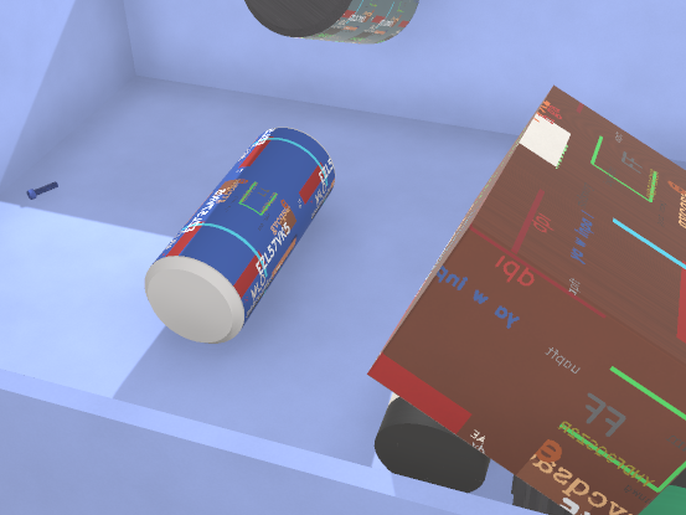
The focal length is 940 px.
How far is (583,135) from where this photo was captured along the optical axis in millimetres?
357

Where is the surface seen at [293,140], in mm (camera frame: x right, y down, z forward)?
(-28, -65, 522)

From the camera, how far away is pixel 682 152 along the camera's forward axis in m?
0.59

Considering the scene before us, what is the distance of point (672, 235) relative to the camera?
32.1 cm

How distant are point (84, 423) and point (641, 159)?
229mm

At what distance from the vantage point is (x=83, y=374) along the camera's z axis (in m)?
0.46

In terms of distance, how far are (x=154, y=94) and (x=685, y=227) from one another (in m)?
0.44

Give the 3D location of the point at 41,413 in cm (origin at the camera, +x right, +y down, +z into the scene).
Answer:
(-9.1, 4.7, 28.7)

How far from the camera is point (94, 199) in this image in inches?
22.62

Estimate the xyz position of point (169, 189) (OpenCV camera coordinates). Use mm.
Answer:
(-107, -42, 581)

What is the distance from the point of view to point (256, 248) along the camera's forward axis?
0.46 meters

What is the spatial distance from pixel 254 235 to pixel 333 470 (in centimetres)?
22.1

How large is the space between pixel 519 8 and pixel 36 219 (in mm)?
316

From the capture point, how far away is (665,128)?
58.4cm

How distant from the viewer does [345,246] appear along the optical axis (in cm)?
53.2

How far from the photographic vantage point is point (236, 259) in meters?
0.45
